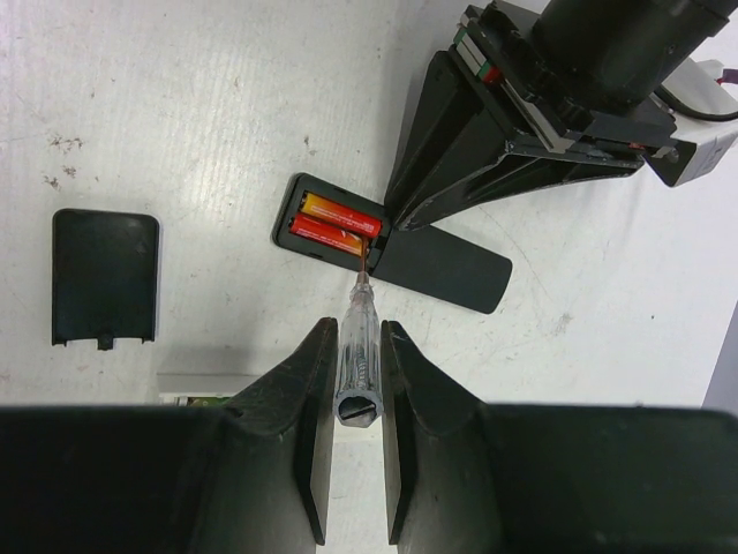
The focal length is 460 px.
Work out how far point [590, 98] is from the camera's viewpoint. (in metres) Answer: I'd estimate 0.170 metres.
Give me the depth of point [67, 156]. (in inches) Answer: About 7.0 inches.
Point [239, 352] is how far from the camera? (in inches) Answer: It's about 9.0 inches away.
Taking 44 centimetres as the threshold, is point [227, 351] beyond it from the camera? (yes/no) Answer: No
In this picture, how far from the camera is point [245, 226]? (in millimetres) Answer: Depth: 216 millimetres.
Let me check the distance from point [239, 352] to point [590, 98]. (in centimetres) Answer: Estimated: 19.1 centimetres.
